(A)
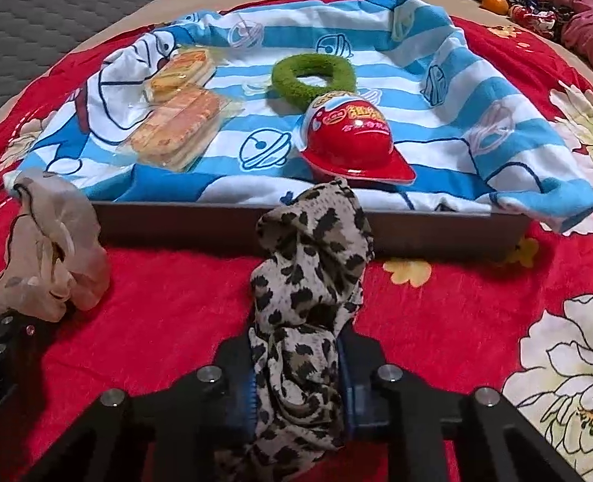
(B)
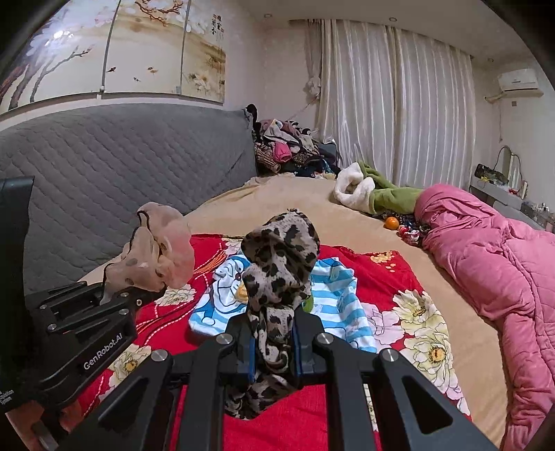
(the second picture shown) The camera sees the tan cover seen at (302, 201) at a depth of 112.5 centimeters.
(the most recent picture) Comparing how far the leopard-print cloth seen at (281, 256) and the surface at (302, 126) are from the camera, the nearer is the leopard-print cloth seen at (281, 256).
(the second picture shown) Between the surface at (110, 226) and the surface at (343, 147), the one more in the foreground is the surface at (110, 226).
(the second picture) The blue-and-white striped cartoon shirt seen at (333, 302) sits 45.8 centimeters from the camera.
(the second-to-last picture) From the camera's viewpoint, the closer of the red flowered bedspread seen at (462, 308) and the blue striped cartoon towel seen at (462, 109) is the red flowered bedspread.
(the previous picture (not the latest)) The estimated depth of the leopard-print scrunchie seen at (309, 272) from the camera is 9.7 centimeters.
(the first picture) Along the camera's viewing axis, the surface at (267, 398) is 8.4 centimeters out.
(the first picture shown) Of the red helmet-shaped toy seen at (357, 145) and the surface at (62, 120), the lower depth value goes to the red helmet-shaped toy seen at (357, 145).
